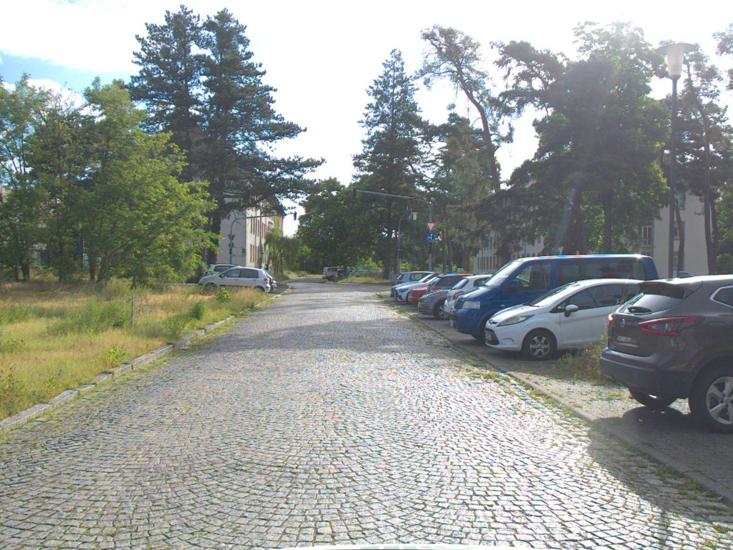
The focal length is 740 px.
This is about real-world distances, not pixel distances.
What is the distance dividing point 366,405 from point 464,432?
62.5 inches

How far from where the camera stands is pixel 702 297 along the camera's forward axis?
307 inches

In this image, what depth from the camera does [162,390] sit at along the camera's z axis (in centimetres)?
972

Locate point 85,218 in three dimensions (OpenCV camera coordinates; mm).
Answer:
(-12973, -2488, 34441)

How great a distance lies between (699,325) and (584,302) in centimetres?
818

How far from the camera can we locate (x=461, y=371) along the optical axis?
12.1 meters

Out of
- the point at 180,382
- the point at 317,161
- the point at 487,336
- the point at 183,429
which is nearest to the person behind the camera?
the point at 183,429

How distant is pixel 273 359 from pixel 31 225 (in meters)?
27.7

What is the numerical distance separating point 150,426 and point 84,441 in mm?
782

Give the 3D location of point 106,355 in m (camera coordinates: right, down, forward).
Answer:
(-4.08, 1.21, 11.68)

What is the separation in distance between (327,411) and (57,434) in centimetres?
267

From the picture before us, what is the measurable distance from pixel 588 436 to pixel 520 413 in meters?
0.84

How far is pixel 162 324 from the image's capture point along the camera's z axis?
655 inches

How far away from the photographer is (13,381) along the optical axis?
8.39m

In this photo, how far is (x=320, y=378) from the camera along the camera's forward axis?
34.4 ft

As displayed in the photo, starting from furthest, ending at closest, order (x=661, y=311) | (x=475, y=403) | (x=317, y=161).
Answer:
(x=317, y=161)
(x=475, y=403)
(x=661, y=311)

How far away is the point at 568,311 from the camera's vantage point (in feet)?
46.0

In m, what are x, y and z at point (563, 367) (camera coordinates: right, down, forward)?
(3.36, 1.51, 12.58)

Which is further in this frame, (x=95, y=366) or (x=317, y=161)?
(x=317, y=161)

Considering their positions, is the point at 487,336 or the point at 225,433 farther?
the point at 487,336

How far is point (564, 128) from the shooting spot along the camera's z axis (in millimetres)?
40498

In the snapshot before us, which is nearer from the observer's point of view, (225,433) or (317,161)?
(225,433)

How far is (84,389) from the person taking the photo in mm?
9564
